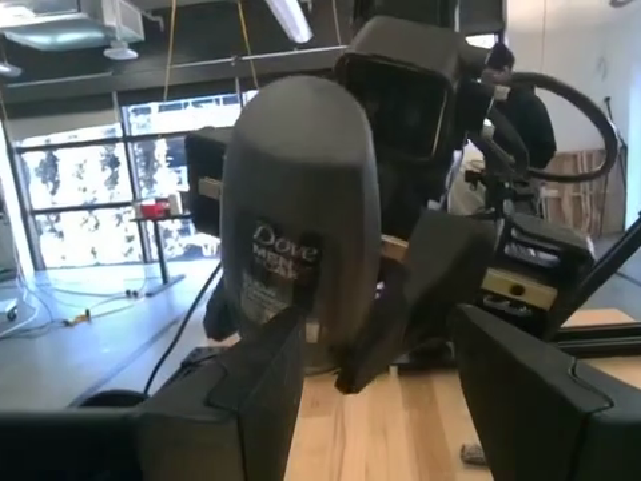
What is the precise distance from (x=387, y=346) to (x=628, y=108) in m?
4.516

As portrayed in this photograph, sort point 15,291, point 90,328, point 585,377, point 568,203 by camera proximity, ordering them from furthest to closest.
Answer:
point 15,291 → point 568,203 → point 90,328 → point 585,377

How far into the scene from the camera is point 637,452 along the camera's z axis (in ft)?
0.155

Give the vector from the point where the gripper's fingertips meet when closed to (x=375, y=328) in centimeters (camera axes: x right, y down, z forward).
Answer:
(0.1, 0.8, 3.1)

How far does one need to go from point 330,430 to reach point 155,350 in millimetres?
2851

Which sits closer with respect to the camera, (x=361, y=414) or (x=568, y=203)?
(x=361, y=414)

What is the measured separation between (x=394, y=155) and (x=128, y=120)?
5.019m

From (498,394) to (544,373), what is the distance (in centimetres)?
1.5

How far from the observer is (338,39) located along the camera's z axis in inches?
161.09

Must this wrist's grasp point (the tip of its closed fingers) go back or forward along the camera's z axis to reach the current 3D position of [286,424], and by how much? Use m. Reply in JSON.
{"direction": "back", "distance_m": 0.025}

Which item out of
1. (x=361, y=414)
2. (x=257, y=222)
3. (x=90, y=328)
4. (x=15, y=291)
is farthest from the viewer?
(x=15, y=291)

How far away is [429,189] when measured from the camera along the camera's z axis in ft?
0.620

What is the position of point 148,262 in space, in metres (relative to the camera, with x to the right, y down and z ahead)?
(-1.873, 0.243, 4.849)

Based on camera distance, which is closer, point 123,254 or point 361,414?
point 361,414

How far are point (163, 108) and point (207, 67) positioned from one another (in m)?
0.634

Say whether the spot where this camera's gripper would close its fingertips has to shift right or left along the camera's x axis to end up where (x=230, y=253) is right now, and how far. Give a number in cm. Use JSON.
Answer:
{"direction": "left", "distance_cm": 4.1}

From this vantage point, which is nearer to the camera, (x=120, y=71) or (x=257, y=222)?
(x=257, y=222)

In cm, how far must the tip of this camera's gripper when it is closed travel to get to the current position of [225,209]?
5.1

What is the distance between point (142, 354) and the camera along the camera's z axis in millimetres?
2999

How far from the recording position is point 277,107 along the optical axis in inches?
4.09

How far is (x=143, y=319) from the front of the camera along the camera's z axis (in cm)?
375.7

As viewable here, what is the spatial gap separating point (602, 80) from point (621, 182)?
3.086 feet

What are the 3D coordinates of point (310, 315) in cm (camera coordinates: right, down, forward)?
(-0.3, 2.0, 11.8)

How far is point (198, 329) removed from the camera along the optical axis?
330.5cm

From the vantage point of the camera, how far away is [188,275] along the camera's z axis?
15.894 feet

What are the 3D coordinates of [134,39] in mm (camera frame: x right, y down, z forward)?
(-1842, -1994, 4396)

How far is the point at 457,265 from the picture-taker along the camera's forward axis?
159 mm
